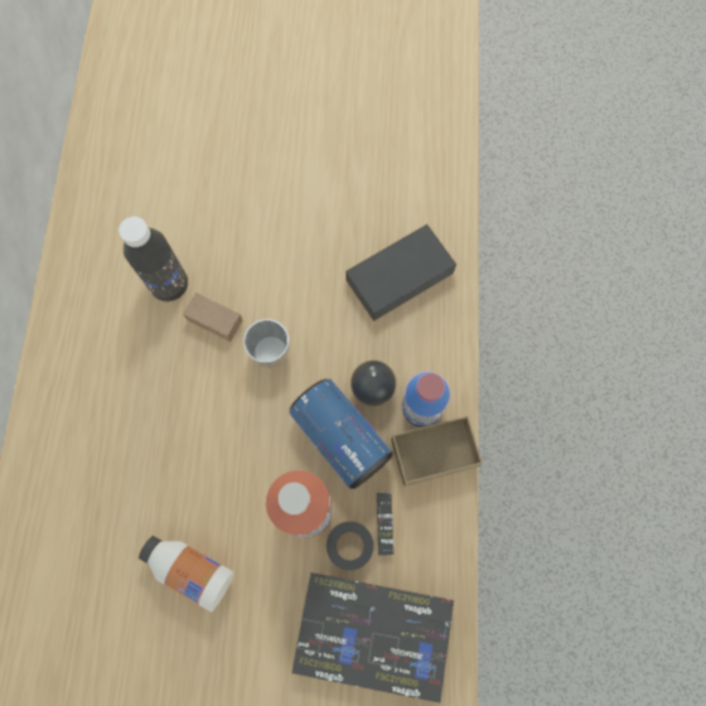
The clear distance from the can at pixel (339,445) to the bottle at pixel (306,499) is 2.2 cm.
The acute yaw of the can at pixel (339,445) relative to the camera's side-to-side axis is 51°.
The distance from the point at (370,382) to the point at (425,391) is 8.3 cm.
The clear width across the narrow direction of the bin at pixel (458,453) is 5.5 cm.
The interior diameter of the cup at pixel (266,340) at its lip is 5.2 cm.
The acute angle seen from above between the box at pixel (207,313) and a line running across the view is 27°.
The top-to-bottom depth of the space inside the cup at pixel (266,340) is 4.7 cm.
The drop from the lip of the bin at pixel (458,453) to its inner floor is 3.2 cm.
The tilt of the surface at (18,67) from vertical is 0°.
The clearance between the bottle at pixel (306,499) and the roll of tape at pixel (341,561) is 0.8 cm.
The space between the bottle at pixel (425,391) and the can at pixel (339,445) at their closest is 4.4 cm.
